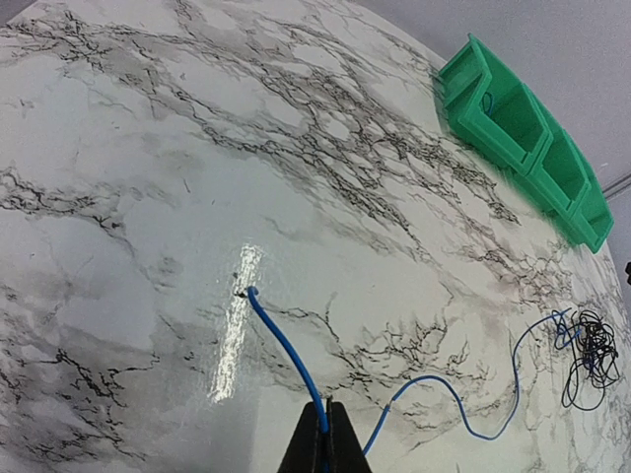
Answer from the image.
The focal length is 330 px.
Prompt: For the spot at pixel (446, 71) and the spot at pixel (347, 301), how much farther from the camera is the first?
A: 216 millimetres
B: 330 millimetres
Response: A

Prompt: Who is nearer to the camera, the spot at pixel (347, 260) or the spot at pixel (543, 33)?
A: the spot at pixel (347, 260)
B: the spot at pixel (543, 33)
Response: A

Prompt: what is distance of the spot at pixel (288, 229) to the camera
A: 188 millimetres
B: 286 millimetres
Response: A

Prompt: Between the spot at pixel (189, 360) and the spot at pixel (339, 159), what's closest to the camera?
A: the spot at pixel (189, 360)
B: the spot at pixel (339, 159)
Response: A

